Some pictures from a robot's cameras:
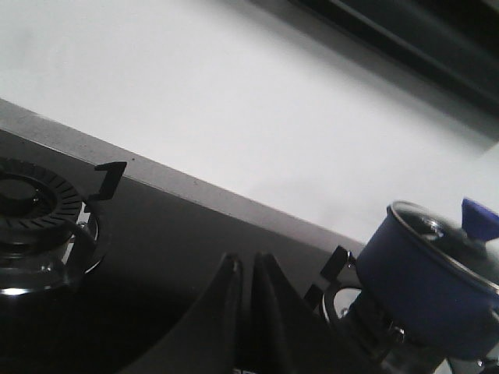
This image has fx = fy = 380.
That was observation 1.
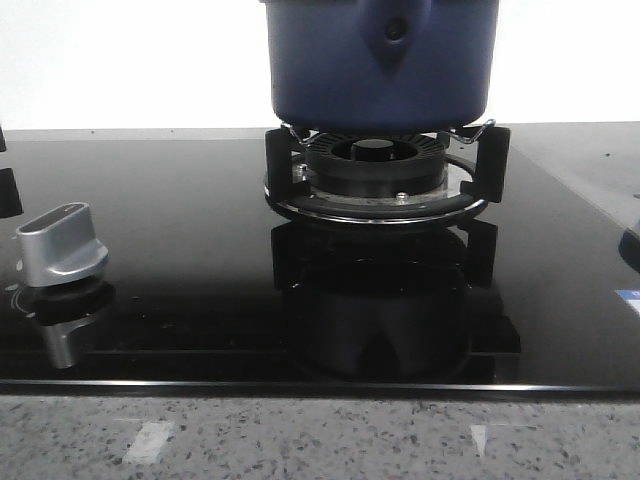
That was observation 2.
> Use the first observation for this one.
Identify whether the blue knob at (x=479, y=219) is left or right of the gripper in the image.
right
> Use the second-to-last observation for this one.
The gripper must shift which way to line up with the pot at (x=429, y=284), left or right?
right
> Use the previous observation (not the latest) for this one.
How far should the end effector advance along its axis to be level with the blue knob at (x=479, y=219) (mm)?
around 239 mm
